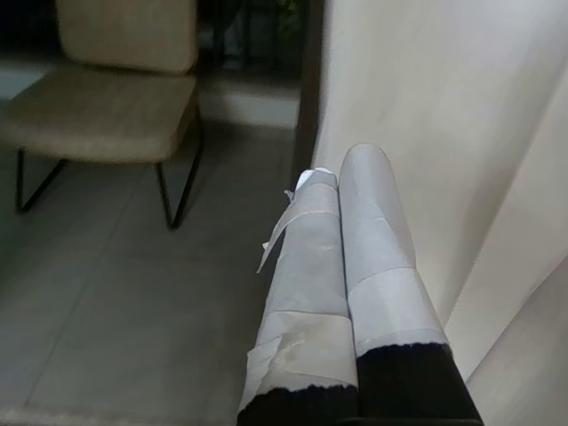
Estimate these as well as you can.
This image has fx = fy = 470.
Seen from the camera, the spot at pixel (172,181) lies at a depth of 2.09 metres.
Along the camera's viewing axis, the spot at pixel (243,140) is 2.31 metres out.
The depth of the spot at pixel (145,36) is 1.92 metres.
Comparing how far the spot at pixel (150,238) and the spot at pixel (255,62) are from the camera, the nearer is the spot at pixel (150,238).
